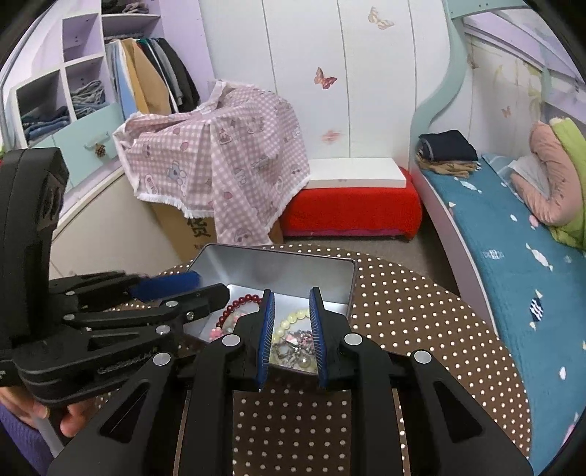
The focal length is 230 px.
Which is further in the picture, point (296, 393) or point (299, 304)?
point (299, 304)

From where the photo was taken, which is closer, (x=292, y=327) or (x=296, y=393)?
(x=296, y=393)

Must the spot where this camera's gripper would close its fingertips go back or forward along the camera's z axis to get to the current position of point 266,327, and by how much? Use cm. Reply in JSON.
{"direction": "back", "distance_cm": 3.9}

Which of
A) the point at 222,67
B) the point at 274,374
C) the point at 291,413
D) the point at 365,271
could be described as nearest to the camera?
the point at 291,413

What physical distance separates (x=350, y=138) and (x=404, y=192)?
466 millimetres

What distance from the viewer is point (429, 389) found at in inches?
1.85

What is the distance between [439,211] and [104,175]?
4.754ft

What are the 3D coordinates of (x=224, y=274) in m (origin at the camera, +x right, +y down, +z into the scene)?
(-0.070, 0.033, 0.238)

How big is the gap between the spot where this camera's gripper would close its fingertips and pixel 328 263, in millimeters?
62

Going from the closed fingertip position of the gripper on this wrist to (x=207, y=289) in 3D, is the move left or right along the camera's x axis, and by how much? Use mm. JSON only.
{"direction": "left", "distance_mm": 52}

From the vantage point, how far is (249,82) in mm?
1052

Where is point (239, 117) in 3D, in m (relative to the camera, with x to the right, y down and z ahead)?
(-0.165, -0.431, 0.673)

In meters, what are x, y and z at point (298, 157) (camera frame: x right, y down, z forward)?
(0.050, -0.442, 1.095)

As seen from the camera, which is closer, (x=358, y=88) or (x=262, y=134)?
(x=262, y=134)

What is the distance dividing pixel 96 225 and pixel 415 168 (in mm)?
1550

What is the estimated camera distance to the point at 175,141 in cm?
59.7

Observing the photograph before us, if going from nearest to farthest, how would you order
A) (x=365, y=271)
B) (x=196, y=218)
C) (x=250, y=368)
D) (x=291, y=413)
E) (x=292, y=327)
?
(x=250, y=368) < (x=291, y=413) < (x=292, y=327) < (x=365, y=271) < (x=196, y=218)

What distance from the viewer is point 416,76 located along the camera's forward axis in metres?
0.845

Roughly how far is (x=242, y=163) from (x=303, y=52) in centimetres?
82.9

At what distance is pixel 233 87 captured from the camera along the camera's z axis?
1.002 meters

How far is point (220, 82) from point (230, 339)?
1.306 m

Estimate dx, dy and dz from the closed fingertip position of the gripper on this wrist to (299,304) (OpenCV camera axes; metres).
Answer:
(0.010, 0.024, 0.093)

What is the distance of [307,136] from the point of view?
124.7 centimetres

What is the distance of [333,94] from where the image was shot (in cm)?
104.6

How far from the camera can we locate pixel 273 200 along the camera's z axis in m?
0.941

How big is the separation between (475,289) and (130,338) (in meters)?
0.802

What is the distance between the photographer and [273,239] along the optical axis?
1123 mm
